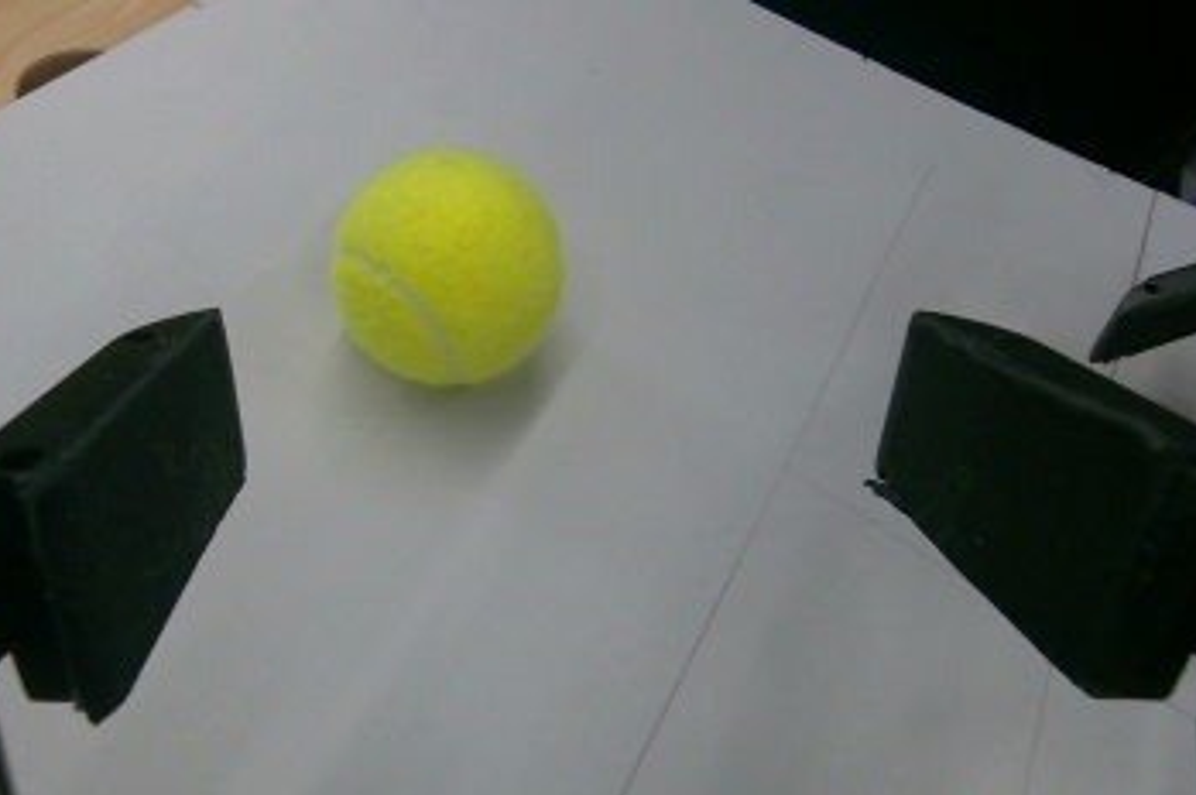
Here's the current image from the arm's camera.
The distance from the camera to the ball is 18.7 centimeters.
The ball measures 6.2 centimeters across.
